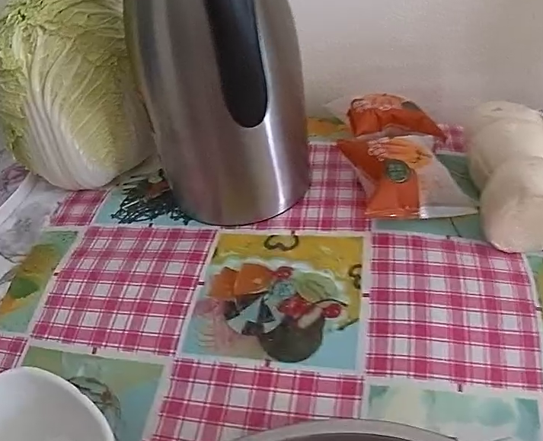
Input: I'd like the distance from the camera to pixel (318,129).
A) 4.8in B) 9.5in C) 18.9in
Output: C
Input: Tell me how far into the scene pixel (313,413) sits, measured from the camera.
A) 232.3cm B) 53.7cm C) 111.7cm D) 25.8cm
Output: D
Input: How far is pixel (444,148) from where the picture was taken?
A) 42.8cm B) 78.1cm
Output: A
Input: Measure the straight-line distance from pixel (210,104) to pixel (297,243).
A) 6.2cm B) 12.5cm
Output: B
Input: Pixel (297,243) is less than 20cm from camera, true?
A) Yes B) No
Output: B
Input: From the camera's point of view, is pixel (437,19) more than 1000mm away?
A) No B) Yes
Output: A
